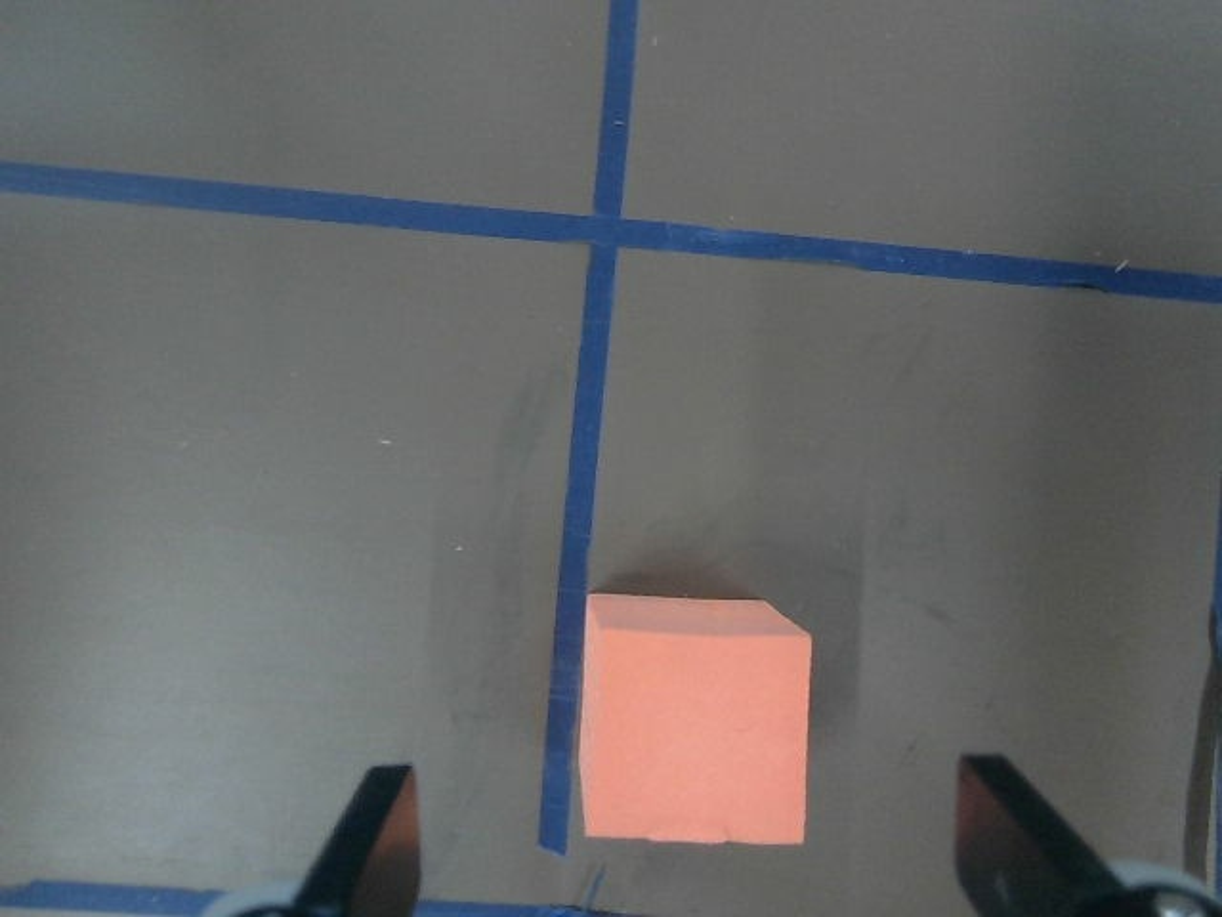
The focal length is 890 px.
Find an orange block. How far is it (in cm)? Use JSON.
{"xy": [694, 682], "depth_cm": 24.7}
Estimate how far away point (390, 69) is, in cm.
29.7
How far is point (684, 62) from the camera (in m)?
0.302
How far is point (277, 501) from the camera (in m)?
0.297
